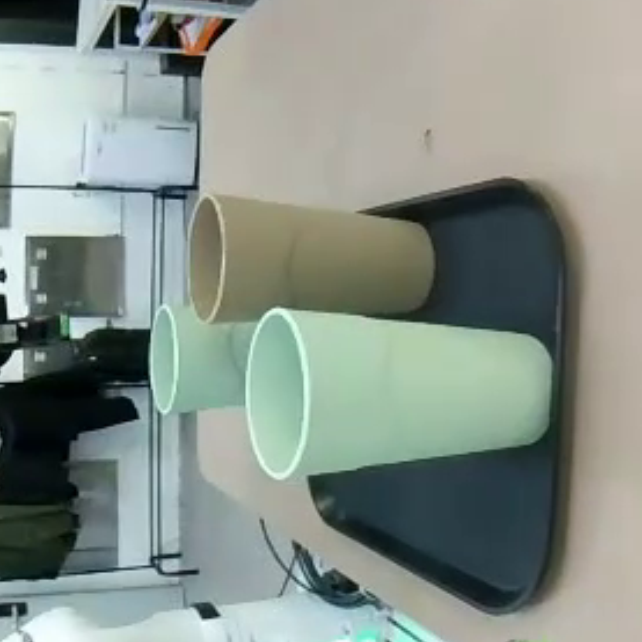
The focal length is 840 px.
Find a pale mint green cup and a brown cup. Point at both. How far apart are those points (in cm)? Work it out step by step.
Pale mint green cup: at (346, 390), depth ≈ 39.6 cm
Brown cup: at (263, 256), depth ≈ 51.4 cm
Difference in the image plane ≈ 9.7 cm
Depth difference = 51.4 - 39.6 = 11.8 cm
Straight-line distance = sqrt(difference in the image plane^2 + depth difference^2) = sqrt(9.7^2 + 11.8^2) = 15.3 cm
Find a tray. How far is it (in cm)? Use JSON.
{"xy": [469, 522], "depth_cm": 53.9}
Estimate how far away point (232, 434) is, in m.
1.017
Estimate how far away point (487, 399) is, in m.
0.433
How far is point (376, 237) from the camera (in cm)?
55.0
